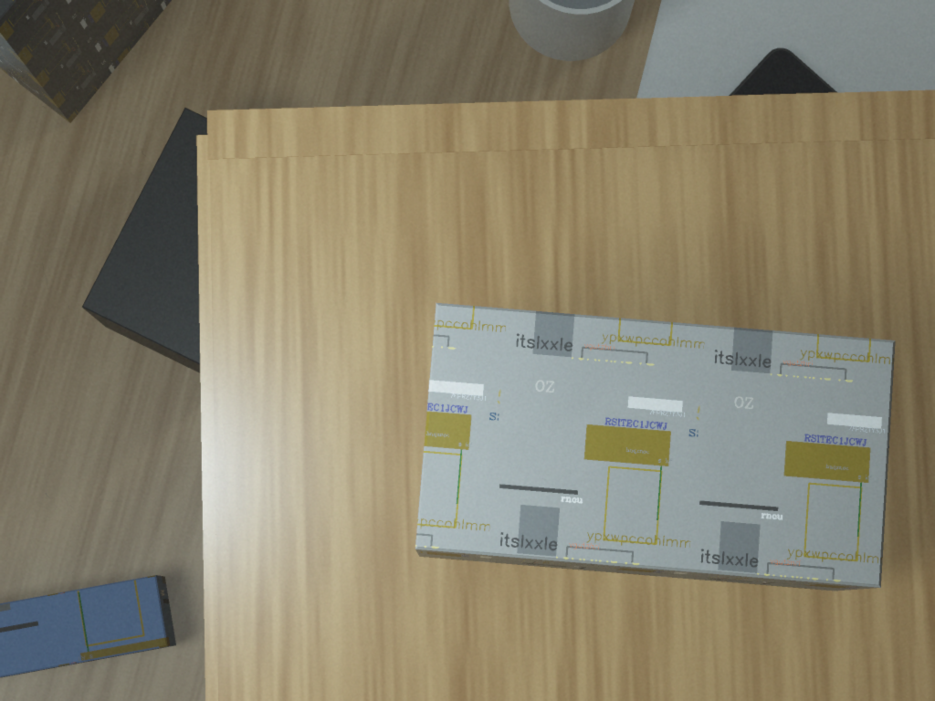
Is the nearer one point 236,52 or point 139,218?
point 139,218

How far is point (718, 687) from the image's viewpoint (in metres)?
0.676

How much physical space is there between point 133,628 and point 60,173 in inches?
11.25

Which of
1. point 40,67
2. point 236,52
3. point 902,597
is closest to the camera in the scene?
point 902,597

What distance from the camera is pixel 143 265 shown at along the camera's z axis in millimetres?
1235

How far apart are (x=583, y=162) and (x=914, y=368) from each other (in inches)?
4.89

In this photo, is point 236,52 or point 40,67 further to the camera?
point 236,52

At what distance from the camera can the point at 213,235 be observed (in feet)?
2.273

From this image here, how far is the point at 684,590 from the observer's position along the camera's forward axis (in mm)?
680

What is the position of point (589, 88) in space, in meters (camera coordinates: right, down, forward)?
(0.075, -0.162, 1.339)

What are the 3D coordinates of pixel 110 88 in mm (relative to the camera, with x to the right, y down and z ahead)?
(-220, -162, 1337)

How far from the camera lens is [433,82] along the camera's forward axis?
52.72 inches

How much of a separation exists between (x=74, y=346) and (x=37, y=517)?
10.6 centimetres

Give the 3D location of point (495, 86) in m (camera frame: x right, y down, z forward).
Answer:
(0.017, -0.164, 1.339)

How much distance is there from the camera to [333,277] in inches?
27.22

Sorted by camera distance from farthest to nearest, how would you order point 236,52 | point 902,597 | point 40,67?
point 236,52, point 40,67, point 902,597

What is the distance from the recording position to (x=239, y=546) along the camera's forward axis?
68.1 centimetres

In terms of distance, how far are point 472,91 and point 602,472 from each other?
2.481 ft

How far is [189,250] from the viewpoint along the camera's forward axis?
1.236m

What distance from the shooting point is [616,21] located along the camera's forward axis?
1.284 metres

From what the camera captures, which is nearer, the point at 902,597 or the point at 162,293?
the point at 902,597

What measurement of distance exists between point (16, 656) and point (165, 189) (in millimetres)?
284

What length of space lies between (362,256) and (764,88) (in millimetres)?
689
